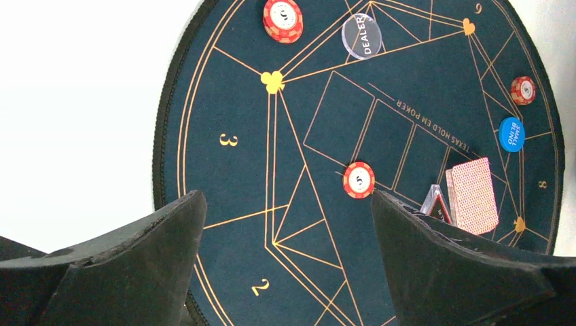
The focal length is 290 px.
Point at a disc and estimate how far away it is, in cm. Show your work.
Location: (358, 179)
Edges: (358, 161), (358, 198)
Size in the image = 198 - 161 = 37 px
Actual size ≈ 4.0 cm
Depth = focal length · actual size / size in the image = 290 · 4.0 / 37 = 31.4 cm
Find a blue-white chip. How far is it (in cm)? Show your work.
Location: (511, 132)
Edges: (511, 117), (511, 152)
Size in the image = 152 - 117 = 35 px
Actual size ≈ 5.1 cm
Depth = focal length · actual size / size in the image = 290 · 5.1 / 35 = 42.3 cm
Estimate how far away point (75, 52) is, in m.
0.230
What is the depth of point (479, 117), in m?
0.396
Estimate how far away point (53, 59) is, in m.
0.225
